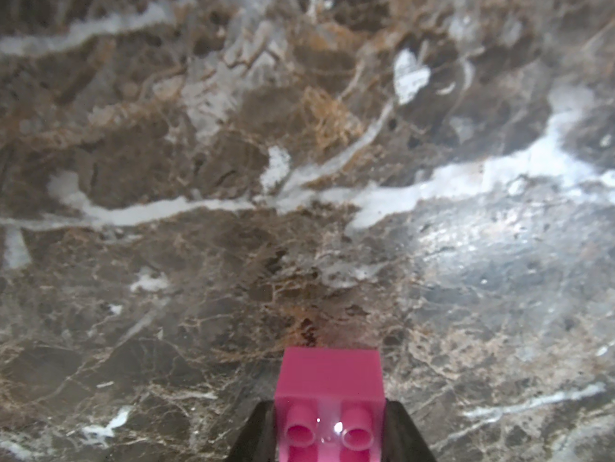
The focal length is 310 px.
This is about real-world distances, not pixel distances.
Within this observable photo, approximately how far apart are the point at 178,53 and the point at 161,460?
0.14 m

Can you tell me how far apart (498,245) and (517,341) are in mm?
34

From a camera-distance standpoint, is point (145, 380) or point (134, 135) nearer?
point (134, 135)

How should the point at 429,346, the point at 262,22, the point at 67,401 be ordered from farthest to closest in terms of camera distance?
the point at 67,401 → the point at 429,346 → the point at 262,22

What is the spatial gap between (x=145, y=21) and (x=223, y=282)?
0.07 m

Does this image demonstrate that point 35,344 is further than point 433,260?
Yes

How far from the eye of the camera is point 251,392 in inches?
4.45

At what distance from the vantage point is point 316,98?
0.08 m

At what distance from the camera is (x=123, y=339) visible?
4.34 inches

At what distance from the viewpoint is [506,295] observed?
0.09m

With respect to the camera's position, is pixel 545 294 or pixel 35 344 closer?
pixel 545 294

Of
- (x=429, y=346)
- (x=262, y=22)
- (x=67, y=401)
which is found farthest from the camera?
(x=67, y=401)

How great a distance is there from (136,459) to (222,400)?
5.4 centimetres

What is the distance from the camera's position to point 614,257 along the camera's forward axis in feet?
0.27

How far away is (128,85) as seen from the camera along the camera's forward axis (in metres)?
0.08

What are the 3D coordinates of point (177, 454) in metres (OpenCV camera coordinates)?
(-0.053, 0.087, 0.128)

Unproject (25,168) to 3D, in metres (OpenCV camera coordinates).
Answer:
(-0.078, -0.016, 0.093)

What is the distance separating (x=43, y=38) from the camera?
8.1 centimetres

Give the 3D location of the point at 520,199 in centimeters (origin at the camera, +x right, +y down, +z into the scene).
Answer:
(5.8, -0.8, 8.1)

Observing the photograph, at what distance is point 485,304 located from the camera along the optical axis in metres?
0.09

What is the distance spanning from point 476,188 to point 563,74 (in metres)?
0.03

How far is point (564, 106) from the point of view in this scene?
0.238 ft

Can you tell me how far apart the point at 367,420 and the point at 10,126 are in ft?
0.39
